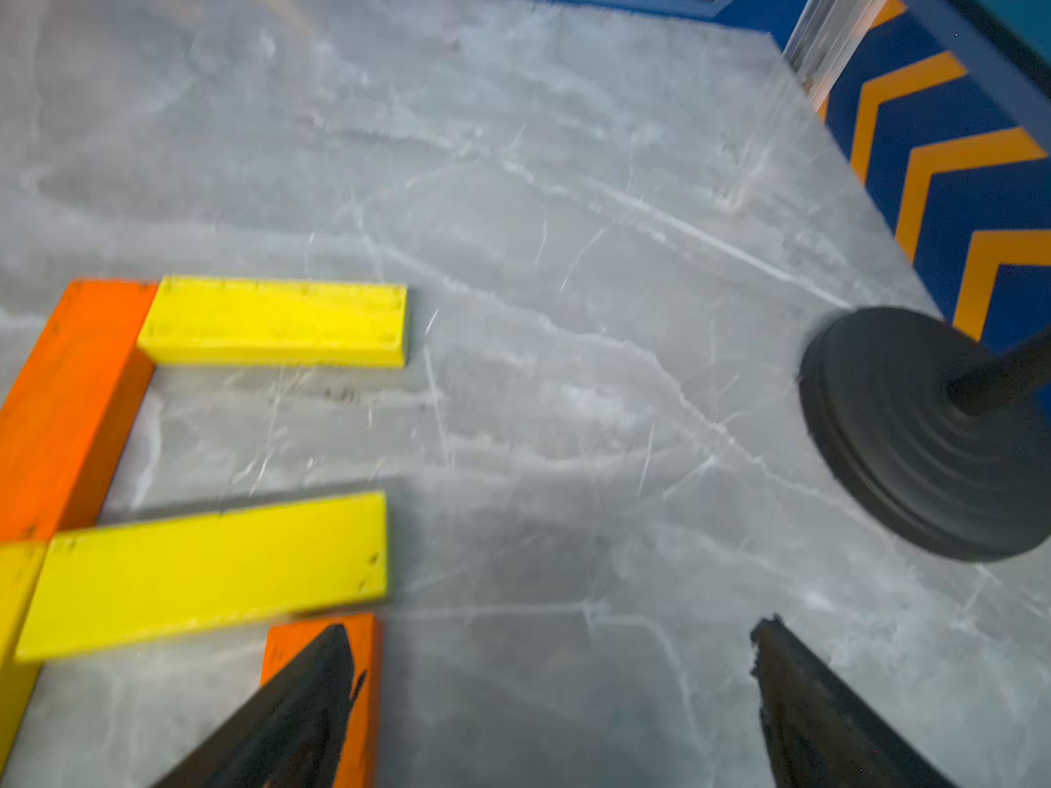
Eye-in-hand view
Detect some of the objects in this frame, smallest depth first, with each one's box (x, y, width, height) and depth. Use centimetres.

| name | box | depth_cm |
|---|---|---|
| yellow block | [16, 493, 371, 167] | 12.4 |
| yellow block | [139, 276, 268, 92] | 16.6 |

